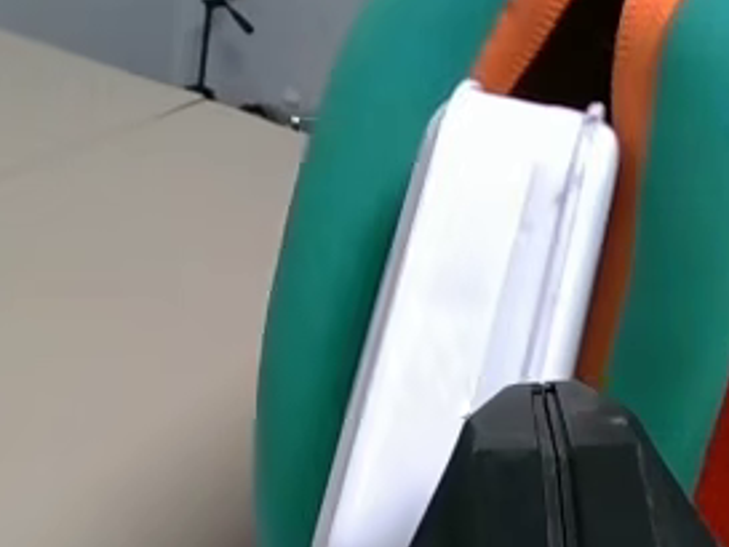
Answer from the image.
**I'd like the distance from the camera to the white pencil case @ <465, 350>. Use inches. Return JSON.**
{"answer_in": 6.4}

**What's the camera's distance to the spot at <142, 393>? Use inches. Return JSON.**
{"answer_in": 17.7}

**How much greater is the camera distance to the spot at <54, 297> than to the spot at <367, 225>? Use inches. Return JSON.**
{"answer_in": 12.6}

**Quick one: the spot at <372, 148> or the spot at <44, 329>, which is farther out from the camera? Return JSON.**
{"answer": "spot at <44, 329>"}

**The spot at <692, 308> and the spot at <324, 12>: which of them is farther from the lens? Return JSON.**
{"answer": "spot at <324, 12>"}

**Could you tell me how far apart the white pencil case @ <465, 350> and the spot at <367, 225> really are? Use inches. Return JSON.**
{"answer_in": 1.4}

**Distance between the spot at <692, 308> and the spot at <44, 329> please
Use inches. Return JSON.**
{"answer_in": 14.7}

